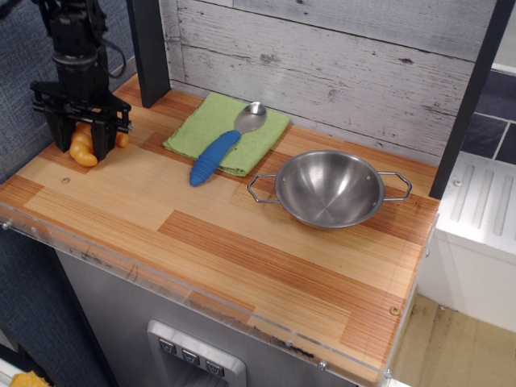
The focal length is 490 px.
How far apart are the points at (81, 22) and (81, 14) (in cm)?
1.8
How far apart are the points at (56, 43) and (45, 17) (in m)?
0.022
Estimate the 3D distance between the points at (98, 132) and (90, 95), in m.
0.037
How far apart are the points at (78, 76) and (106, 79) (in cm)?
4.5
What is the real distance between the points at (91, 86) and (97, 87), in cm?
1.2
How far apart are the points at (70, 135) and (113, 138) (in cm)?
4.7
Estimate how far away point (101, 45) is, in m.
0.468
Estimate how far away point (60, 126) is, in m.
0.492
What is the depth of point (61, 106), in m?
0.491
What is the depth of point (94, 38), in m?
0.434
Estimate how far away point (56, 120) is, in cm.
48.5
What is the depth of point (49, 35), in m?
0.437
